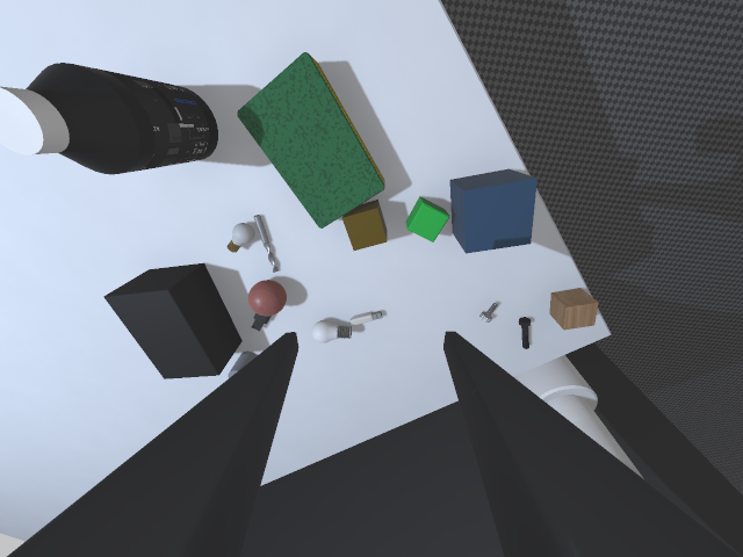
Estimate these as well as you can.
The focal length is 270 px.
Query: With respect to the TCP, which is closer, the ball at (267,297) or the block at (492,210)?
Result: block
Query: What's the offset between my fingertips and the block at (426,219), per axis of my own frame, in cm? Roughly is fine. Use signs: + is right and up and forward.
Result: 5, 0, 17
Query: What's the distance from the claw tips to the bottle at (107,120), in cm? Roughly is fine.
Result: 20
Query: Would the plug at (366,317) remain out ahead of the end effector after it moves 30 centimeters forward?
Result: No.
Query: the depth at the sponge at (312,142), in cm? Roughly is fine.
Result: 22
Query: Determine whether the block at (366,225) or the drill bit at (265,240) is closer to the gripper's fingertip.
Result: block
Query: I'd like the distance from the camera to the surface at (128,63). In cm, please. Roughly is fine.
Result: 23
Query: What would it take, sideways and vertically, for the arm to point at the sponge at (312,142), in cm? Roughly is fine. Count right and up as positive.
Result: -5, 7
